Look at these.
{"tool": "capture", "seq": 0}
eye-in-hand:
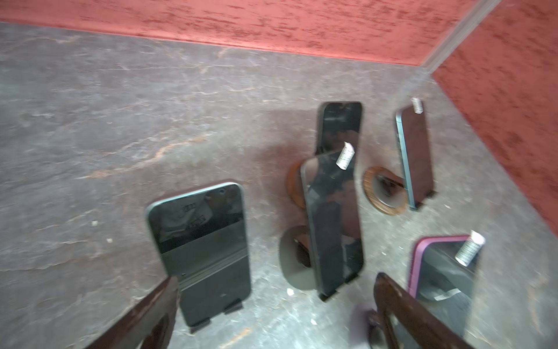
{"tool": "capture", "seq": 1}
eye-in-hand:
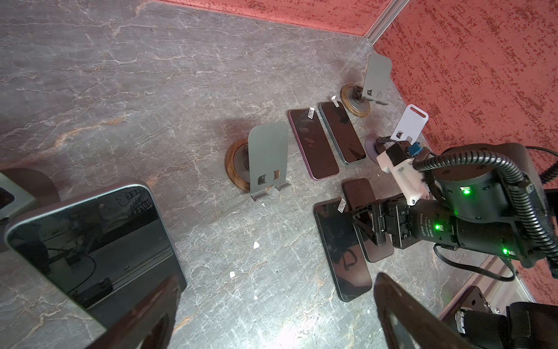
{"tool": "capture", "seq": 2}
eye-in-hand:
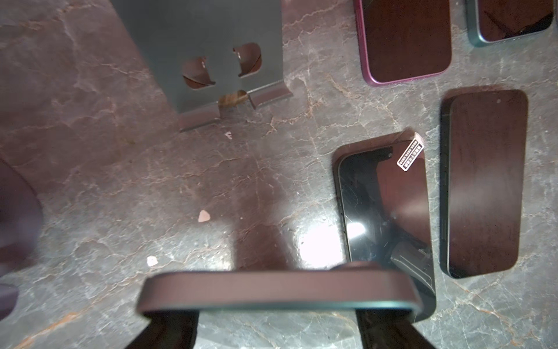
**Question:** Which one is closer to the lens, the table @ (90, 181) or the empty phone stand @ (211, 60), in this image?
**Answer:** The empty phone stand.

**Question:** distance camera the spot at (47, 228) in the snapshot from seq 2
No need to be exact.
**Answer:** 5in.

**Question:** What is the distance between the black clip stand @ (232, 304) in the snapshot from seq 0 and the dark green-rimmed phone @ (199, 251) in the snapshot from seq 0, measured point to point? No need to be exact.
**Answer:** 4in.

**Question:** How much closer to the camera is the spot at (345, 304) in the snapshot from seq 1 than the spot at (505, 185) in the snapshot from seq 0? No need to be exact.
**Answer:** 7in.

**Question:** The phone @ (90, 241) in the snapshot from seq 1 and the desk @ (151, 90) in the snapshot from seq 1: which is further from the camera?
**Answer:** The desk.

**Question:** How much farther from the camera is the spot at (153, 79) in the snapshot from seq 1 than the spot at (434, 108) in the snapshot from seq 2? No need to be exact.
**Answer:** 6in.

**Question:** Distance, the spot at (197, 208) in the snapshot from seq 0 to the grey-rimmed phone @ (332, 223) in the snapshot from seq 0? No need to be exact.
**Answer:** 5in.

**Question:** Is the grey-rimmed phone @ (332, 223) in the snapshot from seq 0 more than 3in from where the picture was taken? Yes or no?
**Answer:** Yes.

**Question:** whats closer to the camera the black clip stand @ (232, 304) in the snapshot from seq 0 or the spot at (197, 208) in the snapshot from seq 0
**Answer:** The spot at (197, 208) in the snapshot from seq 0.

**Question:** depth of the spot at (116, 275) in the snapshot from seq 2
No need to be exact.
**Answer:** 6in.

